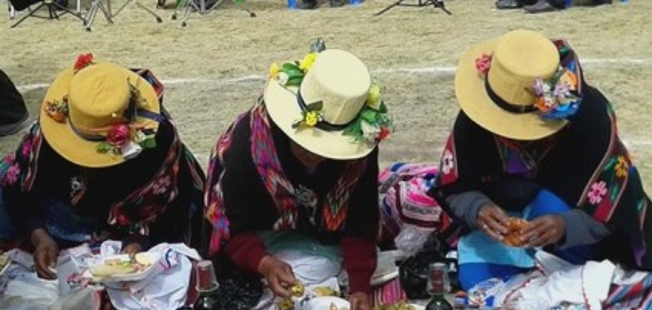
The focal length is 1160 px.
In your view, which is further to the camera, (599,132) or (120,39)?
(120,39)

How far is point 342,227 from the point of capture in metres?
4.72

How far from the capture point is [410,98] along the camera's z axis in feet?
26.2

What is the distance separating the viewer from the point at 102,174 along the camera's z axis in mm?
5002

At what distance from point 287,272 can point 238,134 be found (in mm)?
582

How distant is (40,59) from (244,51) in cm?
192

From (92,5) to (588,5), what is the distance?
17.1 ft

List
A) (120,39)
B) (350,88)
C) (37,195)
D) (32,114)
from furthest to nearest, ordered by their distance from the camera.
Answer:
(120,39)
(32,114)
(37,195)
(350,88)

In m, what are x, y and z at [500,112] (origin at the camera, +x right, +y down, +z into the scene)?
(0.67, -0.16, 4.36)

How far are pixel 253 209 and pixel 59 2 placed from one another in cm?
910

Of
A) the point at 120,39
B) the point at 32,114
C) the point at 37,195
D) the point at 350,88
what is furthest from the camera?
the point at 120,39

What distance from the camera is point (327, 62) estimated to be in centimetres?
427

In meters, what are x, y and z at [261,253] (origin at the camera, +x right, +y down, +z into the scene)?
(-0.25, 0.39, 4.61)

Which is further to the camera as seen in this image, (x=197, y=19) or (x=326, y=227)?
(x=197, y=19)

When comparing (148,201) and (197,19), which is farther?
(197,19)

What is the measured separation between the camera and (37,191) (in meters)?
5.05

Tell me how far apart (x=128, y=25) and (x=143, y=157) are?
7.31 meters

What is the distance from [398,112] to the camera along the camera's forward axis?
770 cm

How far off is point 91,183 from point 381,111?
56.5 inches

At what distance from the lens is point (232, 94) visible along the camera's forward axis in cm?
857

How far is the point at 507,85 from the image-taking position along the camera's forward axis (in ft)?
14.0

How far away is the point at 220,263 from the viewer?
188 inches

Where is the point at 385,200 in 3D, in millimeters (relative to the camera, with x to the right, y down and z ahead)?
(272, 204, 5231)
